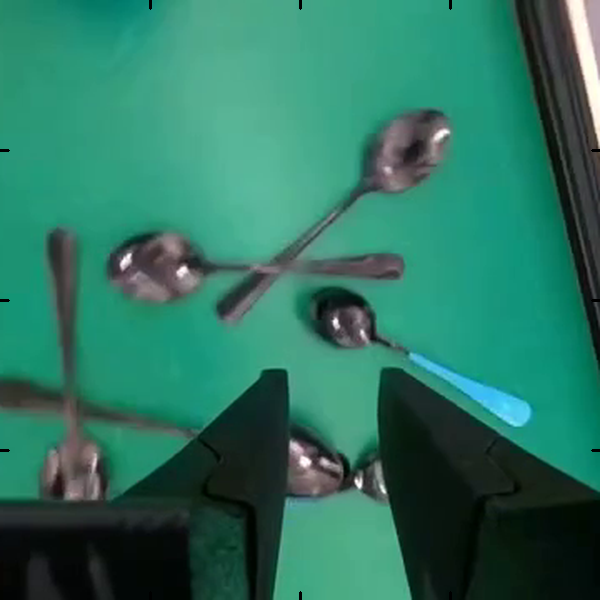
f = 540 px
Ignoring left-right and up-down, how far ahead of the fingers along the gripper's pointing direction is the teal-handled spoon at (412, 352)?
21.2 centimeters
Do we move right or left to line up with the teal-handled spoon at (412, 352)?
Right
